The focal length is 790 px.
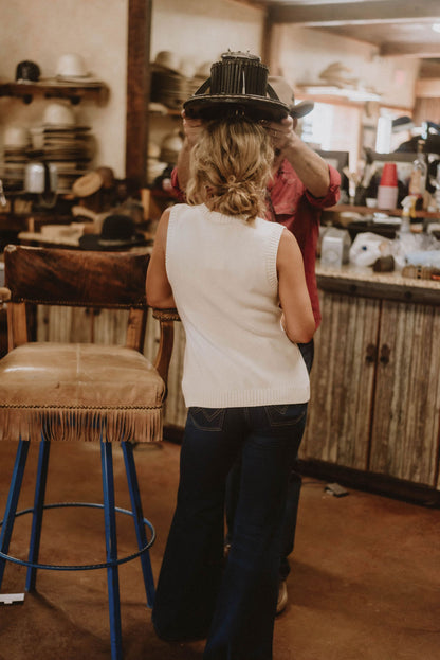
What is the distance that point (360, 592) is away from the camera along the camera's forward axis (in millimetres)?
2697

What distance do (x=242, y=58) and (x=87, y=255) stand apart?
76 cm

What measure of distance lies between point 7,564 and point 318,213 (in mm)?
1605

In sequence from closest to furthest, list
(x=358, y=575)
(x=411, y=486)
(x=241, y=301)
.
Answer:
(x=241, y=301)
(x=358, y=575)
(x=411, y=486)

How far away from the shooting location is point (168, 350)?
2.28 m

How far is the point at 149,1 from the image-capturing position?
4.52 m

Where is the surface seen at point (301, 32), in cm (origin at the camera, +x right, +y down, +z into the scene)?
(63, -227, 606)

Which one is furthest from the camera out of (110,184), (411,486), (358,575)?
(110,184)

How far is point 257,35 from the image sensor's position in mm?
5715

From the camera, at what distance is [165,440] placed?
419cm

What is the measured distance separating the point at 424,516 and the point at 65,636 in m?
1.69

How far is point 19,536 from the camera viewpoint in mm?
2965

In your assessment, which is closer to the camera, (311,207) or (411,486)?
(311,207)

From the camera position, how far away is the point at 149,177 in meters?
4.75

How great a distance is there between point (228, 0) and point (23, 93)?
1.66 m

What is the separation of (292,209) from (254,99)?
63cm

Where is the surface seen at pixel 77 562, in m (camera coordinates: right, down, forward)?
(-0.50, 0.82, 2.79)

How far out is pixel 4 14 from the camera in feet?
16.6

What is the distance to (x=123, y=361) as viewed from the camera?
221cm

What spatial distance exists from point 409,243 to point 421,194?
0.78 ft

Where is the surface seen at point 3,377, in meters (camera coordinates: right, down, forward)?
(-0.55, 0.12, 2.02)

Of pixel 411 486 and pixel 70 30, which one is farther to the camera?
pixel 70 30

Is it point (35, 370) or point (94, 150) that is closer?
point (35, 370)
